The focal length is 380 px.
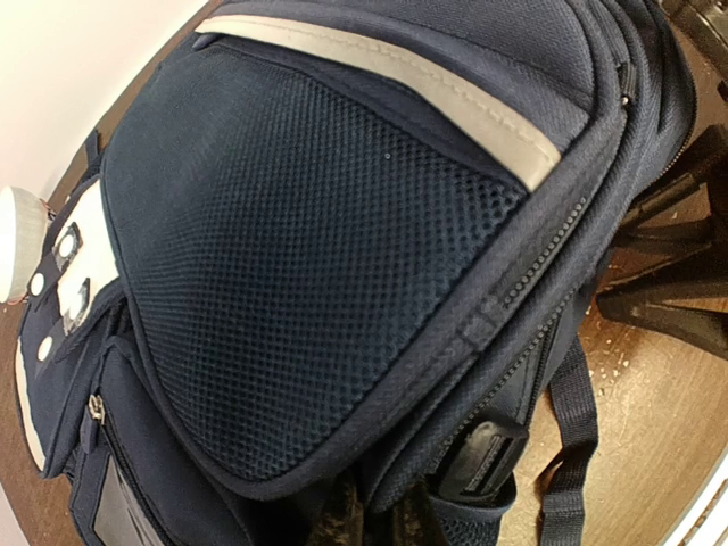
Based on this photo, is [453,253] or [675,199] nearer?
[453,253]

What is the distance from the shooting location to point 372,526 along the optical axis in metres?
0.07

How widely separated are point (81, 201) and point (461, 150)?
22.0 centimetres

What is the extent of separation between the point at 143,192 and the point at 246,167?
0.06 meters

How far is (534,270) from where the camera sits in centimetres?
6.7

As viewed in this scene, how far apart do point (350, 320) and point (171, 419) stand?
0.194 ft

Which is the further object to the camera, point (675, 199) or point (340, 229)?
point (675, 199)

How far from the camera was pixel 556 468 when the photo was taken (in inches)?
7.44

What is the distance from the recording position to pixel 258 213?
0.293 ft

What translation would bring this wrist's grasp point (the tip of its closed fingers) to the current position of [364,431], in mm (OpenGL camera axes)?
(-3, 26, 27)

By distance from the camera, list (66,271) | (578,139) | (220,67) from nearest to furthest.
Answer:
(578,139) < (220,67) < (66,271)

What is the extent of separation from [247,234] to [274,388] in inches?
1.48

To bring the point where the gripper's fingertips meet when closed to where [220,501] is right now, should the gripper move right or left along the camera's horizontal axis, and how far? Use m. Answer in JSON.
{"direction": "left", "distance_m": 0.045}

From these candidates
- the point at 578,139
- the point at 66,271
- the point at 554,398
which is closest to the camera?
the point at 578,139

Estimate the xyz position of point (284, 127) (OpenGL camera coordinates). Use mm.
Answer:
(-23, 42, -94)

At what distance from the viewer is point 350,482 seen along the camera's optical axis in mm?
73

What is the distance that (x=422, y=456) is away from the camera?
6.9 cm

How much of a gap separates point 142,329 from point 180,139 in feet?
0.23

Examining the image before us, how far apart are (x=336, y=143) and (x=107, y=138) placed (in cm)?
47.0

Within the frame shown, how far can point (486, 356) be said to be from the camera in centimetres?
6.9

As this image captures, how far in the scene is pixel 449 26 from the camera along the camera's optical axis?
0.08 metres

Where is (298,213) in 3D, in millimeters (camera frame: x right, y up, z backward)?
(-17, 16, -84)

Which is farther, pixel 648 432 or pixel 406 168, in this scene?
pixel 648 432

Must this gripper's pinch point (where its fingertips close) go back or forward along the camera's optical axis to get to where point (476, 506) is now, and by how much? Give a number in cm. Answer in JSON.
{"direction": "forward", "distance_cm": 2.1}

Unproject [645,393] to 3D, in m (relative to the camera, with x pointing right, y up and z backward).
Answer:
(0.164, -0.065, -0.184)

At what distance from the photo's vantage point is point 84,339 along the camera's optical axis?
0.453 ft

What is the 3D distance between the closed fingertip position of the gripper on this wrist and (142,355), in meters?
0.08
